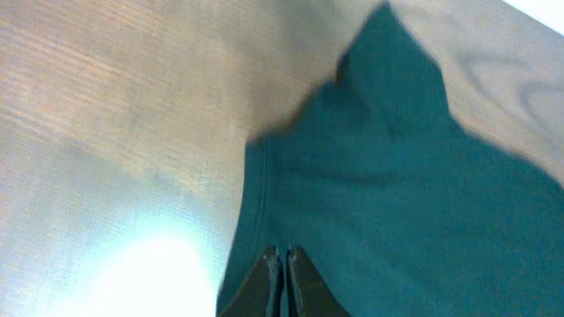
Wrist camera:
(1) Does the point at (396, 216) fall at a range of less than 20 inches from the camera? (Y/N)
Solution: Y
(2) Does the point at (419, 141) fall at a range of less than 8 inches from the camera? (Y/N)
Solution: N
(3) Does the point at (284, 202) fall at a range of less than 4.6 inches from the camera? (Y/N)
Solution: N
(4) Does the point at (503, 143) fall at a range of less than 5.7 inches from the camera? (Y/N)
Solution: N
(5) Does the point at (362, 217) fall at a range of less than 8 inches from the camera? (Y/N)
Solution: N
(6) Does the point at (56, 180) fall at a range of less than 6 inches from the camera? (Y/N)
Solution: N
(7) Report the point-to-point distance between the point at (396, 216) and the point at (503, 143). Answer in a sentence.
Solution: Between the point at (396, 216) and the point at (503, 143), the distance is 6.6 inches.
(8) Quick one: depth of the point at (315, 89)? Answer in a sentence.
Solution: The distance from the camera to the point at (315, 89) is 11.5 inches.
